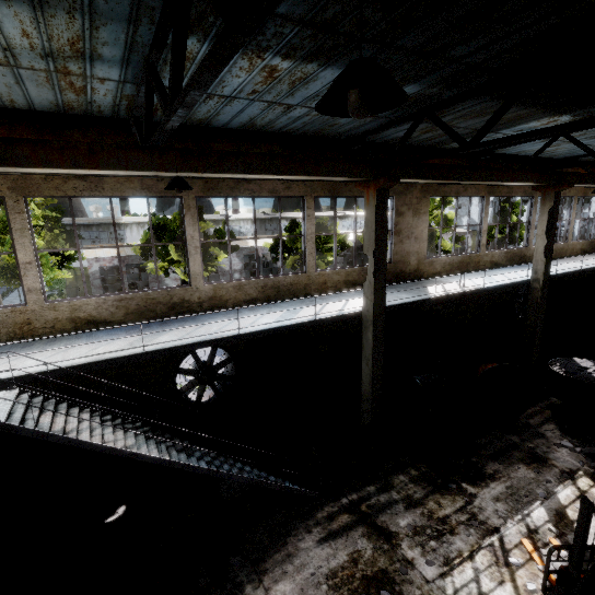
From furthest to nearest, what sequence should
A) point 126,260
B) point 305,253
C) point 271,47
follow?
1. point 126,260
2. point 305,253
3. point 271,47

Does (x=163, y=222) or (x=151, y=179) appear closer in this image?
(x=151, y=179)

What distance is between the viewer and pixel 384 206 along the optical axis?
32.0 feet

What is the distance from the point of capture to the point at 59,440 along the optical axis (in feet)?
17.6

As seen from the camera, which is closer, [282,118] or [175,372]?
[282,118]

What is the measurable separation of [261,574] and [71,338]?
23.2ft

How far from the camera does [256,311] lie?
36.3 ft

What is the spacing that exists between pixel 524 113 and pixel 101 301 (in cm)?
1320

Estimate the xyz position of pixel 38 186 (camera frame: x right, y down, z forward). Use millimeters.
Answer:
(-6224, -2668, 8225)

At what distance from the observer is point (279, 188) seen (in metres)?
11.4

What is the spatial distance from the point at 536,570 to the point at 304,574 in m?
4.51

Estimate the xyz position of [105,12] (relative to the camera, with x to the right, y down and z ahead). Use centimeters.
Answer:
(-261, -386, 473)

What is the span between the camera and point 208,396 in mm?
11752

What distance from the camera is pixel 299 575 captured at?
6.76 metres

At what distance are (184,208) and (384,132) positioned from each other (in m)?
7.04

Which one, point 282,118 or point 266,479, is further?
point 282,118

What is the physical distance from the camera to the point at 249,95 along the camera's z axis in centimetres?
795

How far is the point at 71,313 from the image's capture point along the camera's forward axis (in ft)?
29.5

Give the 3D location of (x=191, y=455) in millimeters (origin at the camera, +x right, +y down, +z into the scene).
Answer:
(-2176, 3233, 7009)

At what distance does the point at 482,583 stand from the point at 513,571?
0.74 m

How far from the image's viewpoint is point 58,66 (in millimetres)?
6057

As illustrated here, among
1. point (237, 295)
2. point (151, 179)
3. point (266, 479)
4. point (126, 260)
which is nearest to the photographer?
point (266, 479)

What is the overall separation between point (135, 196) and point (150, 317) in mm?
3388
